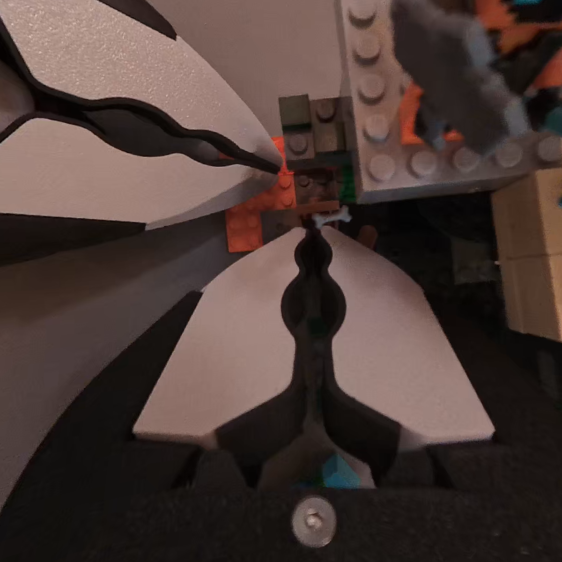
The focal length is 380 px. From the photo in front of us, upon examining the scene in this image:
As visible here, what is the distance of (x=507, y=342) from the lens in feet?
0.385

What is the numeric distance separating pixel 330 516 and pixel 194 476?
22 mm

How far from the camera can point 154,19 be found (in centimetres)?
10.8

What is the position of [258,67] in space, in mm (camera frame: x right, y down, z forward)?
(-9, -100, 170)

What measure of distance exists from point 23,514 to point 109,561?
18 millimetres

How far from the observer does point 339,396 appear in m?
0.071

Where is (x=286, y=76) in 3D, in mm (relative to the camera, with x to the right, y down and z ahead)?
(3, -96, 168)

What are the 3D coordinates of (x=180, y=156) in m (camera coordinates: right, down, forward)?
(-0.031, -0.041, 0.122)

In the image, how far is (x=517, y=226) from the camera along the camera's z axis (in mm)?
75

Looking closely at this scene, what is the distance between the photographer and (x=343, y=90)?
3.42 inches

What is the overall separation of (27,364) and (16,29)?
0.458 feet

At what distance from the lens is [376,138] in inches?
2.75

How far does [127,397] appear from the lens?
0.075 meters

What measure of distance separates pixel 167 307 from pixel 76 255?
0.157 feet

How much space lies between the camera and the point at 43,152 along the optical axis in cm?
10.6

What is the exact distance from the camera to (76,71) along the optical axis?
0.102 metres

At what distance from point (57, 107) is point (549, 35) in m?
0.128
